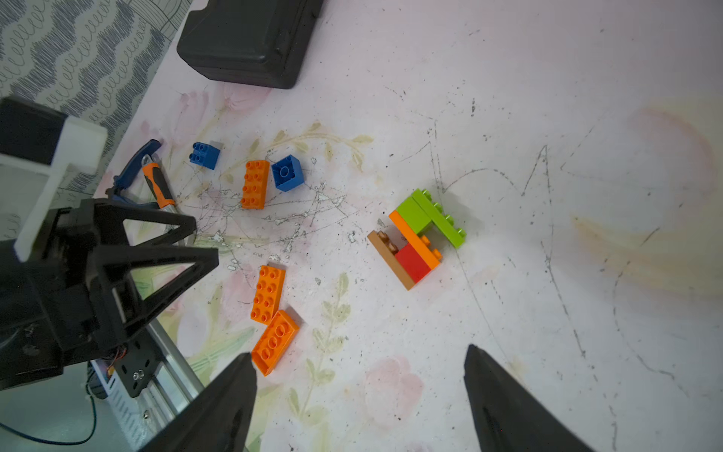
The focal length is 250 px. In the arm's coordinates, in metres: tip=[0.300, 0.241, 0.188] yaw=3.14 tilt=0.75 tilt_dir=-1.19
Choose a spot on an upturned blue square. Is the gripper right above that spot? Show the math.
Upturned blue square: at (287, 172)
Spot straight below the gripper: (415, 314)
Gap right in the picture ~ -0.155 m
Gap up in the picture ~ 0.158 m
Picture right, in the arm's axes = (cos(yaw), sin(yaw)) = (cos(3.14), sin(3.14)) = (-1.000, 0.002)
Picture up, in the arm's axes = (-sin(yaw), cos(yaw)) = (-0.002, -1.000)
Move = gap right * picture right + gap up * picture up = -0.155 * (-1.000, 0.002) + 0.158 * (-0.002, -1.000) = (0.155, -0.158) m
New position = tip + move = (0.300, 0.241) + (0.155, -0.158) = (0.455, 0.083) m
Length of the move = sqrt(0.155**2 + (-0.158)**2) = 0.221 m
Lined up (within 0.02 m)? 0.221 >= 0.02, so no
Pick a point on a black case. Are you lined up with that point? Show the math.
Black case: at (250, 38)
Spot straight below the gripper: (415, 314)
Gap right in the picture ~ -0.182 m
Gap up in the picture ~ 0.306 m
Picture right, in the arm's axes = (cos(yaw), sin(yaw)) = (cos(3.14), sin(3.14)) = (-1.000, 0.002)
Picture up, in the arm's axes = (-sin(yaw), cos(yaw)) = (-0.002, -1.000)
Move = gap right * picture right + gap up * picture up = -0.182 * (-1.000, 0.002) + 0.306 * (-0.002, -1.000) = (0.181, -0.306) m
New position = tip + move = (0.300, 0.241) + (0.181, -0.306) = (0.481, -0.065) m
Length of the move = sqrt(0.181**2 + (-0.306)**2) = 0.356 m
Lined up (within 0.02 m)? 0.356 >= 0.02, so no
